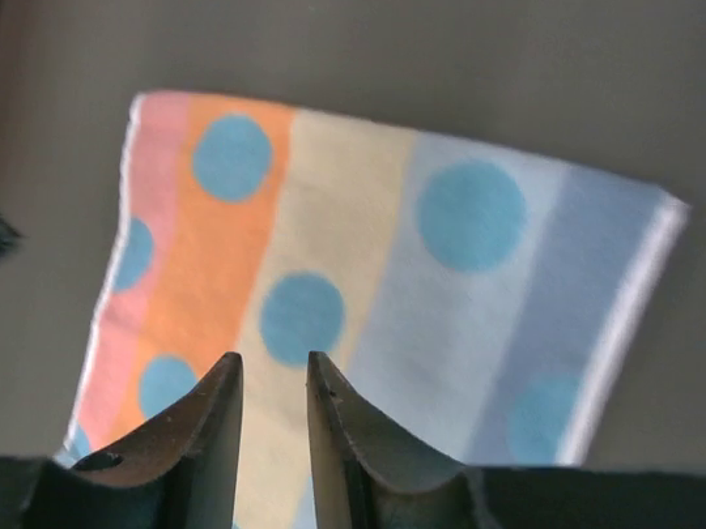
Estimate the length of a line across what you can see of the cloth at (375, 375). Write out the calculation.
Real size ~ 26.8 cm
Edges: (94, 319), (596, 419)
Size in the image = sqrt((596 - 94)**2 + (419 - 319)**2) = 512 px
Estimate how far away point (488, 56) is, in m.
0.221
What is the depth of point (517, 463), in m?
0.208
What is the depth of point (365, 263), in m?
0.243
